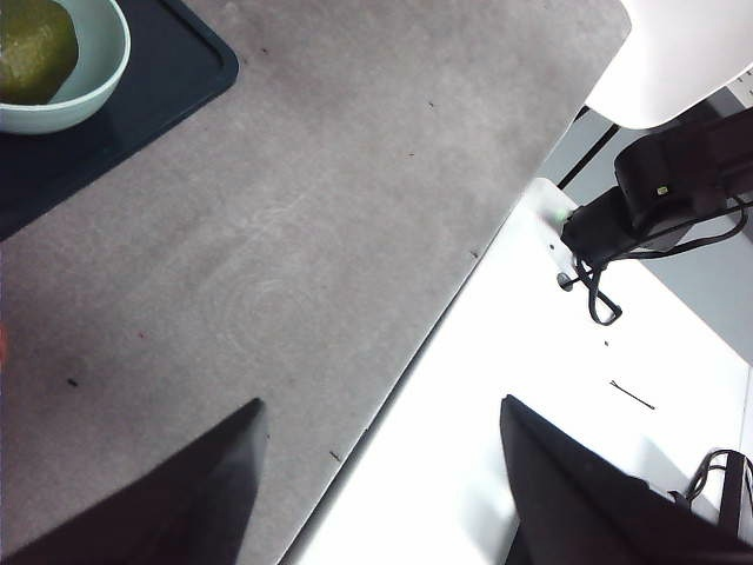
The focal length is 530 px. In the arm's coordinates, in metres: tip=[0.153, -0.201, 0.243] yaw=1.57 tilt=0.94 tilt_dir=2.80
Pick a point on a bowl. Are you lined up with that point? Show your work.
Bowl: pixel (100, 24)
Going straight down, the gripper lands at: (222, 513)
Gap right in the image ≈ -0.125 m
Gap up in the image ≈ 0.277 m
Image right, in the arm's axes = (cos(yaw), sin(yaw)) = (cos(1.57), sin(1.57)) = (0.001, 1.000)
Image up, in the arm's axes = (-sin(yaw), cos(yaw)) = (-1.000, 0.001)
Move = gap right * image right + gap up * image up = -0.125 * (0.001, 1.000) + 0.277 * (-1.000, 0.001) = (-0.277, -0.125) m
Goal = tip + move = (0.153, -0.201) + (-0.277, -0.125) = (-0.124, -0.326) m
Length of the move = sqrt((-0.277)^2 + (-0.125)^2) = 0.304 m
Lined up (within 0.02 m)? 0.304 >= 0.02, so no
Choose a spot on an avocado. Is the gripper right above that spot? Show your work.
Avocado: pixel (38, 32)
Going straight down, the gripper lands at: (222, 513)
Gap right in the image ≈ -0.149 m
Gap up in the image ≈ 0.239 m
Image right, in the arm's axes = (cos(yaw), sin(yaw)) = (cos(1.57), sin(1.57)) = (0.001, 1.000)
Image up, in the arm's axes = (-sin(yaw), cos(yaw)) = (-1.000, 0.001)
Move = gap right * image right + gap up * image up = -0.149 * (0.001, 1.000) + 0.239 * (-1.000, 0.001) = (-0.239, -0.149) m
Goal = tip + move = (0.153, -0.201) + (-0.239, -0.149) = (-0.086, -0.350) m
Length of the move = sqrt((-0.239)^2 + (-0.149)^2) = 0.282 m
Lined up (within 0.02 m)? 0.282 >= 0.02, so no
